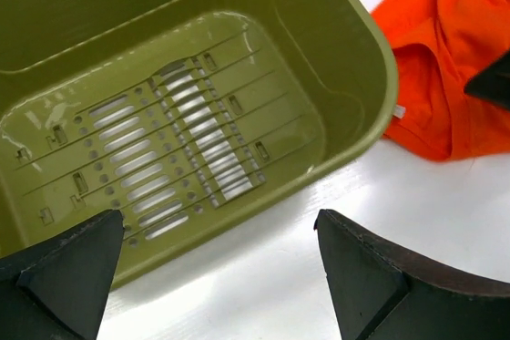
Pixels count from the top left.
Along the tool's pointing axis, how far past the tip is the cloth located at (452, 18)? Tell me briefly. Approx. 31.5 cm.
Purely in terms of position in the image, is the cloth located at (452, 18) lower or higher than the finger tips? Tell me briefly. In the image, the cloth located at (452, 18) appears higher than the finger tips.
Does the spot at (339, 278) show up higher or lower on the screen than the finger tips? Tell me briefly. The spot at (339, 278) is lower in the photo.
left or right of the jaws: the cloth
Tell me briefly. That's right.
